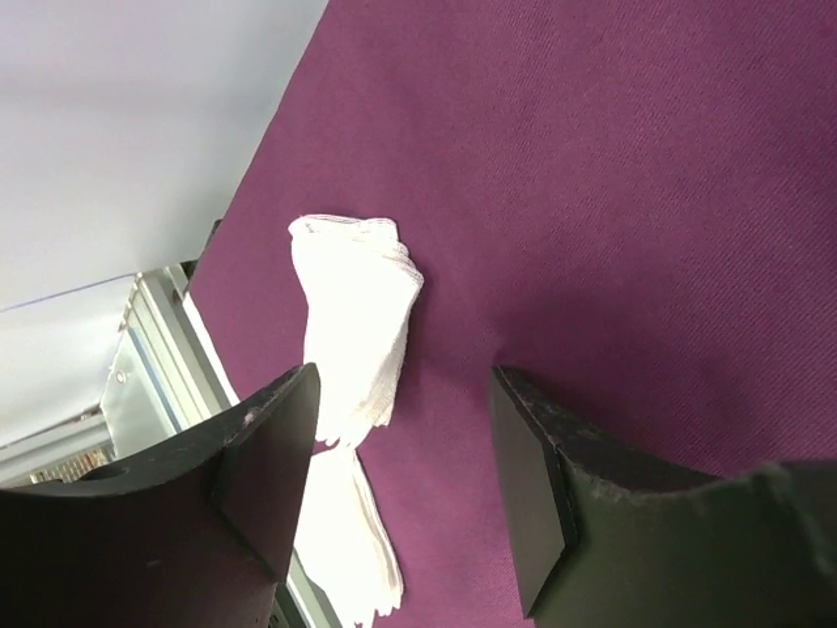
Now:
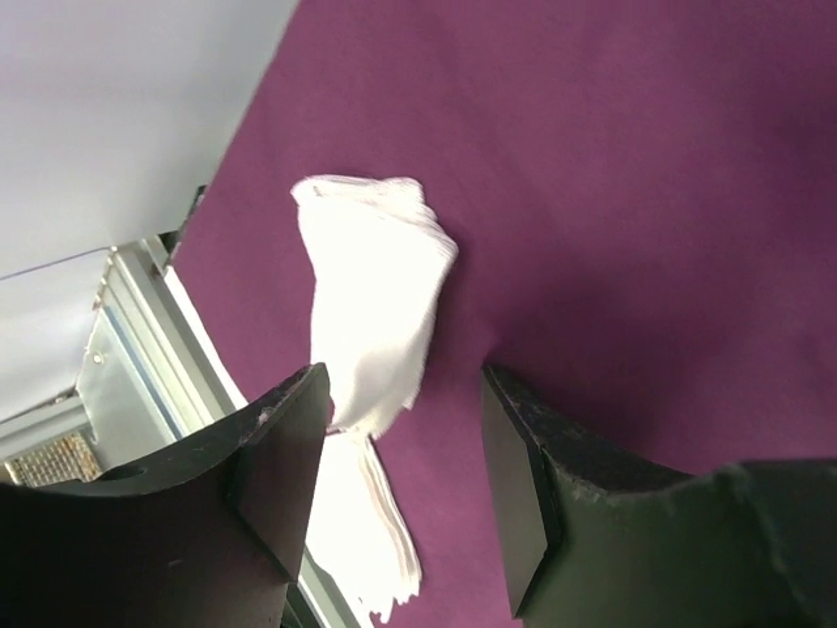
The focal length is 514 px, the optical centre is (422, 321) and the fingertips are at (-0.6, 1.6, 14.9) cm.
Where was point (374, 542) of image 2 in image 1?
[359, 554]
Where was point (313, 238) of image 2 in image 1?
[304, 269]
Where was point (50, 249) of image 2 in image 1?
[80, 274]
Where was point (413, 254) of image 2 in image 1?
[387, 285]
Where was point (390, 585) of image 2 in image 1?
[373, 597]
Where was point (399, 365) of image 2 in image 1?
[374, 385]
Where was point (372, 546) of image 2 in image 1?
[357, 558]
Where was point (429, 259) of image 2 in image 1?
[399, 288]
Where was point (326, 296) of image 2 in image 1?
[317, 323]
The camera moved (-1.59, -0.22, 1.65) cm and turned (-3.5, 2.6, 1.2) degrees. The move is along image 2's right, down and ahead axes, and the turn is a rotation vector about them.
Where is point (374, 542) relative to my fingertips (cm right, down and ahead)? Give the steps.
Same point in image 1: (359, 554)
Lens distortion: small
Without the rotation = (359, 554) rotated by (3.5, -2.6, -1.2) degrees = (342, 520)
Disparity in x = 342 - 374 = -32 px
Pixels from centre = 342 - 422 = -80 px
Depth = (focal length × move right - pixels from centre × move ahead) / disparity = (514 × (-1.59) - (-80) × 1.65) / (-32) = (-817.26 - (-132)) / (-32) = -685.26 / (-32) = 21.4 cm
Right of the camera = (x - centre x) × depth / focal length = (374 - 422) × 21.4 / 514 = -2.0 cm
Down from the camera = (y - centre y) × depth / focal length = (542 - 321) × 21.4 / 514 = 9.2 cm
Offset = (right, down, depth) - fingertips = (-2.0, 9.2, 21.4) - (-0.6, 1.6, 14.9) = (-1.4, 7.6, 6.5) cm
If I closed now, would that point be between the fingertips? no
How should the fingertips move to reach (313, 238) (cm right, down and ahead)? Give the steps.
Same point in image 1: (304, 269)
Lens distortion: small
Without the rotation = (304, 269) rotated by (3.5, -2.6, -1.2) degrees = (277, 239)
Disparity in x = 277 - 313 = -36 px
Pixels from centre = 277 - 422 = -145 px
Depth = (focal length × move right - pixels from centre × move ahead) / disparity = (514 × (-1.59) - (-145) × 1.65) / (-36) = (-817.26 - (-239.25)) / (-36) = -578.01 / (-36) = 16.1 cm
Right of the camera = (x - centre x) × depth / focal length = (313 - 422) × 16.1 / 514 = -3.4 cm
Down from the camera = (y - centre y) × depth / focal length = (238 - 321) × 16.1 / 514 = -2.6 cm
Offset = (right, down, depth) - fingertips = (-3.4, -2.6, 16.1) - (-0.6, 1.6, 14.9) = (-2.8, -4.2, 1.2) cm
If I closed now, would that point be between the fingertips? no
